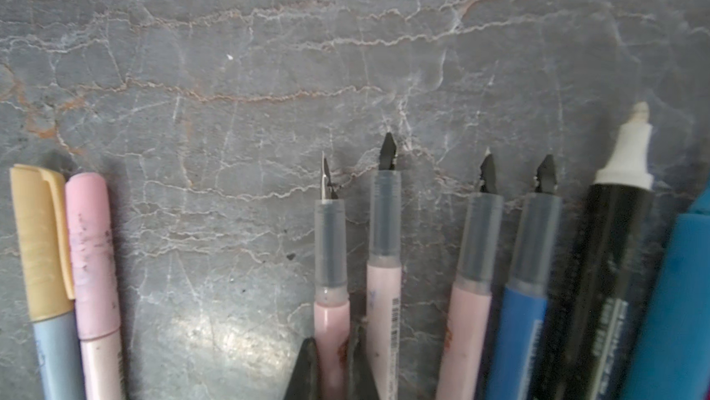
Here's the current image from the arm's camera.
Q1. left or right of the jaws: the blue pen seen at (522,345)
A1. Looks like right.

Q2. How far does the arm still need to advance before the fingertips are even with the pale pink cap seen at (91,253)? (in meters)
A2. I'd say 0.024 m.

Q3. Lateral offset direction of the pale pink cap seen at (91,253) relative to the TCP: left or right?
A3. Looks like left.

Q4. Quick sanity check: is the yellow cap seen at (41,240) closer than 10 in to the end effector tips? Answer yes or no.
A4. Yes

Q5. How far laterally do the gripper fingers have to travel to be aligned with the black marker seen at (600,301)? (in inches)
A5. Best guess: 3.2 in to the right.

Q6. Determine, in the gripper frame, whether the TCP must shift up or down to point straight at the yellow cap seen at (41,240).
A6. Go up.

